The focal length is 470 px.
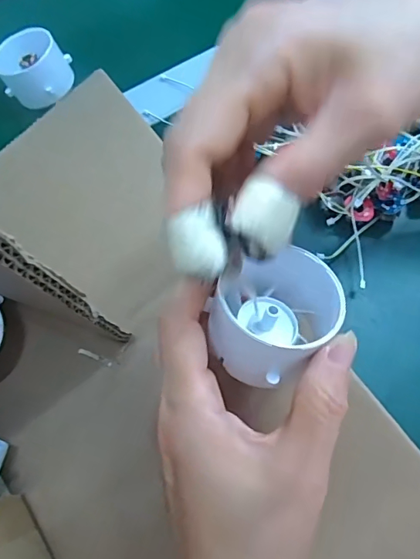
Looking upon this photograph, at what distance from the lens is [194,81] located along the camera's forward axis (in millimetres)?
364

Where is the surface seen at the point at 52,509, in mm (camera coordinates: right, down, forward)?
(-84, 121, 253)

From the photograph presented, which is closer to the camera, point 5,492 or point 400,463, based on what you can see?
point 400,463

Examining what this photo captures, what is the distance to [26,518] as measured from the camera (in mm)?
245

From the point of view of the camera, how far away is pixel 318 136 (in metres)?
0.133

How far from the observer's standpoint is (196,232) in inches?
5.34

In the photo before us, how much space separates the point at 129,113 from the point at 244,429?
203mm

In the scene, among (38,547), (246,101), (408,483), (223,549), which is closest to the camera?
(246,101)

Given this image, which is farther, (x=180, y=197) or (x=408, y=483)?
(x=408, y=483)

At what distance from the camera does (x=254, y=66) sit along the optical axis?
12.4 cm

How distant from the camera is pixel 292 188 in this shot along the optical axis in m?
0.138

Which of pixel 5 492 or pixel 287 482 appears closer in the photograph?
pixel 287 482

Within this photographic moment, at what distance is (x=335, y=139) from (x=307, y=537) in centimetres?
12.9

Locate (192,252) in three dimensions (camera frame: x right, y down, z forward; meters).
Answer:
(-0.005, -0.008, 0.135)

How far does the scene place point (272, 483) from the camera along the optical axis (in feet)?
0.518

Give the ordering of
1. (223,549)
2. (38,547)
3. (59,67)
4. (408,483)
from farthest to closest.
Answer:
(59,67) → (38,547) → (408,483) → (223,549)

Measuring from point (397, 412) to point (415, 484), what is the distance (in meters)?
0.082

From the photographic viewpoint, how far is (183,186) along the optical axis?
0.433 feet

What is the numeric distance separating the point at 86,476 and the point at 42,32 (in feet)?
1.034

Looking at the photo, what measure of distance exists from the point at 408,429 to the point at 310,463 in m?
0.154

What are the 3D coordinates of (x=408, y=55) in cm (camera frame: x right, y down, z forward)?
(5.8, -6.5, 13.3)

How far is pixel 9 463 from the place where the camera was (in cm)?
26.4
